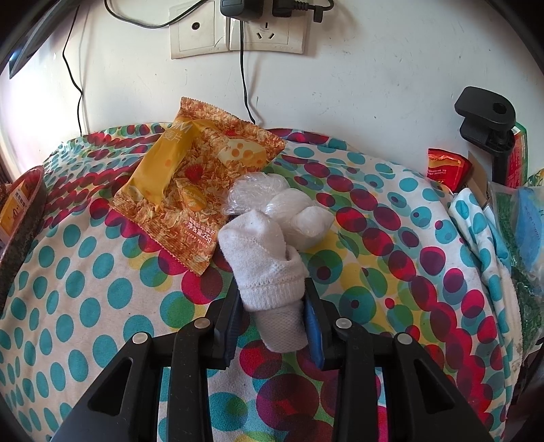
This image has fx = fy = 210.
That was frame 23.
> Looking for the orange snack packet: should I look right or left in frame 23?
left
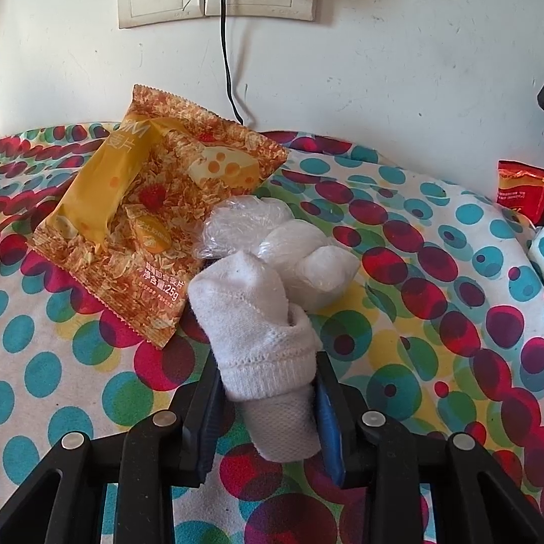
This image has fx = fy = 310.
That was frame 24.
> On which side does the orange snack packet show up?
left
